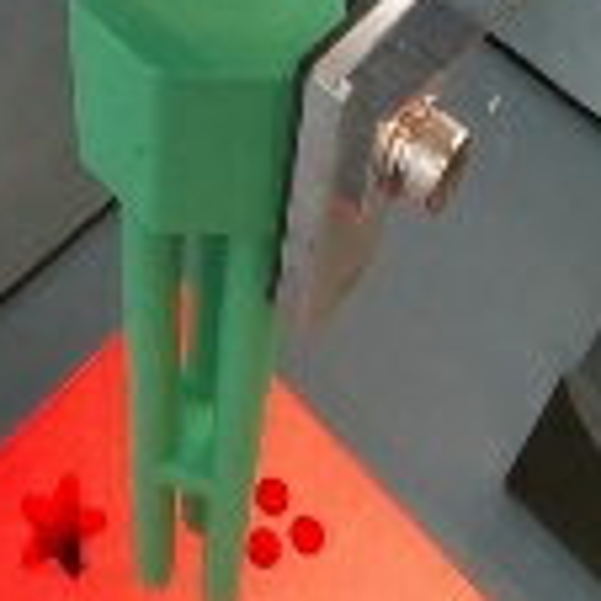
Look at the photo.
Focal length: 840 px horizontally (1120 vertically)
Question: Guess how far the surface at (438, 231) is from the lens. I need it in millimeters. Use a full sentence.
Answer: The surface at (438, 231) sits 537 millimeters from the camera.

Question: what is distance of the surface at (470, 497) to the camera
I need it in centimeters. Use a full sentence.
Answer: The surface at (470, 497) is at a depth of 45 centimeters.

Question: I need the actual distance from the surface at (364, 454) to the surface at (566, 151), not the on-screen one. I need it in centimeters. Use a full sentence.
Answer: In the real scene, the surface at (364, 454) and the surface at (566, 151) are separated by 24 centimeters, point to point.

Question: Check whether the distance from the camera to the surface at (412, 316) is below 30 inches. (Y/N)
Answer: Y

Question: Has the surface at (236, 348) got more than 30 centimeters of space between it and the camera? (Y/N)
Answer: N

